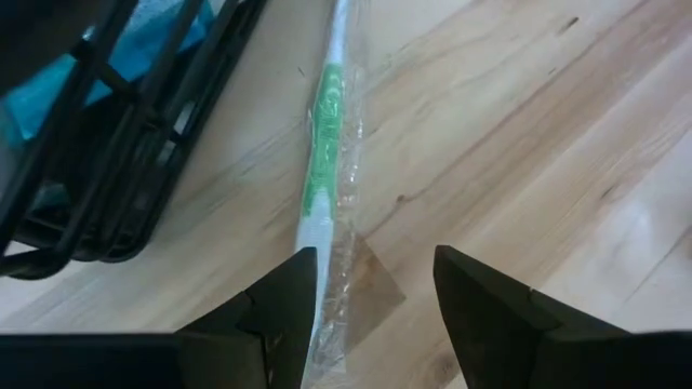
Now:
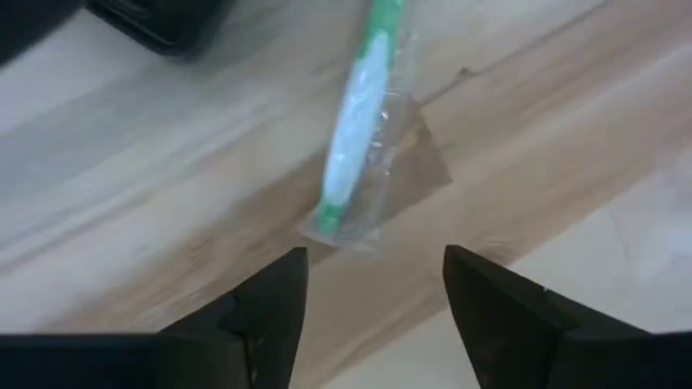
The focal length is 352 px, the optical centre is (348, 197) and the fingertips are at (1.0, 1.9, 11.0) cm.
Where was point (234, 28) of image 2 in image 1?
[177, 208]
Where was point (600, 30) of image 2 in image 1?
[512, 138]
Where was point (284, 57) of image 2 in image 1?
[233, 223]
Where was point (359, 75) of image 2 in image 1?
[307, 229]
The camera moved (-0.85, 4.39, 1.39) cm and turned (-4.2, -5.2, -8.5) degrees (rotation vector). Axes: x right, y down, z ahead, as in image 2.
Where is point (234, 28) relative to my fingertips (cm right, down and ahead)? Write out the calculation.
Same point in image 1: (177, 208)
Lens distortion: small
Without the rotation = (177, 208) rotated by (4.2, 5.2, 8.5) degrees = (217, 160)
Shift in y = 160 - 28 = 132 px
Pixels from centre = 160 - 197 = -37 px
Depth = (focal length * move down - pixels from centre * move ahead) / shift = (352 * 4.39 - (-37) * 1.39) / 132 = (1545.28 - (-51.43)) / 132 = 1596.71 / 132 = 12.1 cm
Right of the camera = (x - centre x) * depth / focal length = (234 - 348) * 12.1 / 352 = -3.9 cm
Down from the camera = (y - centre y) * depth / focal length = (28 - 197) * 12.1 / 352 = -5.8 cm
Offset = (right, down, depth) - fingertips = (-3.9, -5.8, 12.1) - (1.0, 1.9, 11.0) = (-4.9, -7.7, 1.1) cm
Would the fingertips close on that exact spot? no
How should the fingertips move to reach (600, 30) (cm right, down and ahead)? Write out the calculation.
Same point in image 1: (512, 138)
Lens distortion: small
Without the rotation = (512, 138) rotated by (4.2, 5.2, 8.5) degrees = (565, 137)
Shift in y = 137 - 30 = 107 px
Pixels from centre = 137 - 197 = -60 px
Depth = (focal length * move down - pixels from centre * move ahead) / shift = (352 * 4.39 - (-60) * 1.39) / 107 = (1545.28 - (-83.4)) / 107 = 1628.68 / 107 = 15.2 cm
Right of the camera ~ 11.1 cm
Down from the camera ~ -7.3 cm
Offset = (right, down, depth) - fingertips = (11.1, -7.3, 15.2) - (1.0, 1.9, 11.0) = (10.1, -9.2, 4.2) cm
Would the fingertips close on that exact spot? no
